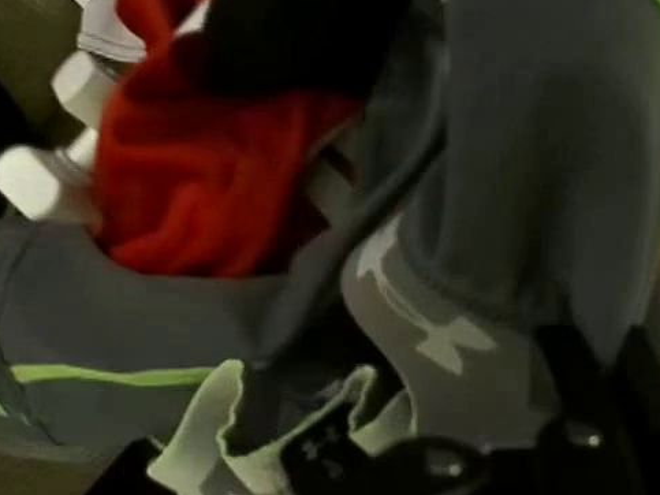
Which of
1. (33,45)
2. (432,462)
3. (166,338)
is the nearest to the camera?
(432,462)

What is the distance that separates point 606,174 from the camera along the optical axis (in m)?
0.152

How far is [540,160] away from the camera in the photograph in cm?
15.6

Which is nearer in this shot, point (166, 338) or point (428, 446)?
point (428, 446)

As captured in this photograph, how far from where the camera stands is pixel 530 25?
0.153 meters

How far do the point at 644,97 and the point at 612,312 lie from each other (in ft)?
0.109

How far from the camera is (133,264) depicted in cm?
23.3

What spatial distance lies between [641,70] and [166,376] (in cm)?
12.1

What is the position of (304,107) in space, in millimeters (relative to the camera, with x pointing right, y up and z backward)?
(-5, 30, -217)

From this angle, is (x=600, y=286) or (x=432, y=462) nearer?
(x=432, y=462)

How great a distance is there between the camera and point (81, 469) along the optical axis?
2.556 feet

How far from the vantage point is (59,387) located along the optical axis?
23.5cm

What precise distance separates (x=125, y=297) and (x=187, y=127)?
4.0 cm

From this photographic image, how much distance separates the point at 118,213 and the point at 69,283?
0.064 ft

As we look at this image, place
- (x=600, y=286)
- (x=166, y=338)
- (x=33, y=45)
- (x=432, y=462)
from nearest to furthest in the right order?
(x=432, y=462) → (x=600, y=286) → (x=166, y=338) → (x=33, y=45)

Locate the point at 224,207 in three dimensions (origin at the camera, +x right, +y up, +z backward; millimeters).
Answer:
(-23, 9, -223)

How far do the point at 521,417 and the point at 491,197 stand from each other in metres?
0.037

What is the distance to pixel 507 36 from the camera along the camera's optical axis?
15.4 cm

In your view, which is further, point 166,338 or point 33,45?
point 33,45

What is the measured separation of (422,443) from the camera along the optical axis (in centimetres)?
12.0

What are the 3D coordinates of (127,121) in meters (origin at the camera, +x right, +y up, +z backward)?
(-0.044, 0.028, -0.229)

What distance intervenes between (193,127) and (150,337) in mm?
47

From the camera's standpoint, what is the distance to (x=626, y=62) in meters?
0.150
